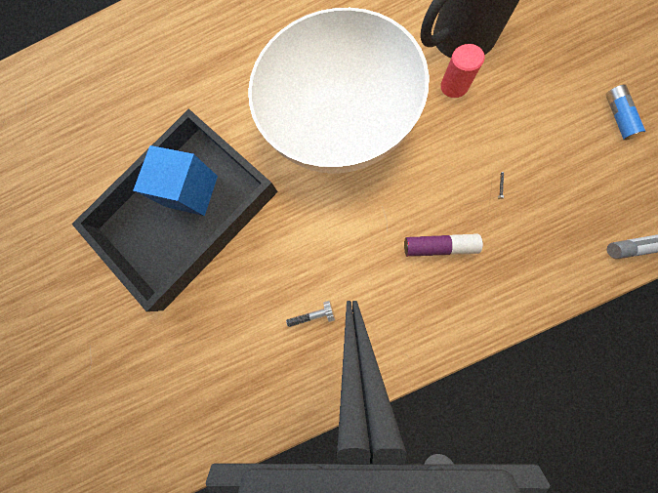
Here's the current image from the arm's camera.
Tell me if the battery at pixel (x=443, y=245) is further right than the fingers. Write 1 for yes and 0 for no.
1

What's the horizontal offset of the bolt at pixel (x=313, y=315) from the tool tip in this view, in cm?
Left by 2.7 cm

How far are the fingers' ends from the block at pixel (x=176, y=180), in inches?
~7.8 in

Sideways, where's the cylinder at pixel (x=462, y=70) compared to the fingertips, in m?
Right by 0.109 m

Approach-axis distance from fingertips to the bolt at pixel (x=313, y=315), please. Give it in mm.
~65 mm

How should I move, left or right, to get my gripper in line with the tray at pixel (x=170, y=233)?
Left

